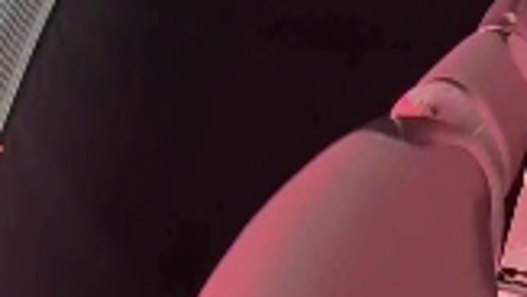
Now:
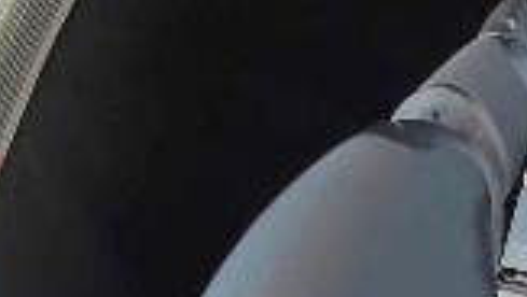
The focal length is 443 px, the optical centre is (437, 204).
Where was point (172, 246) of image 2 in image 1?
[167, 218]
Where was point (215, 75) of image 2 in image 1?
[207, 48]
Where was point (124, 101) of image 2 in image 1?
[117, 77]
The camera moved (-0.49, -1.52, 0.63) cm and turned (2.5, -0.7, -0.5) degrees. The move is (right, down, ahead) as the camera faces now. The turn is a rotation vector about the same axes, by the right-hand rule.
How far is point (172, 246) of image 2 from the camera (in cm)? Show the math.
Match in image 1: (167, 218)
Lens distortion: too large to triangulate
Depth by eye: about 80.4 cm
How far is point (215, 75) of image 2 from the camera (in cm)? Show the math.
Match in image 1: (207, 48)
Lens distortion: too large to triangulate
Depth by eye: about 91.1 cm
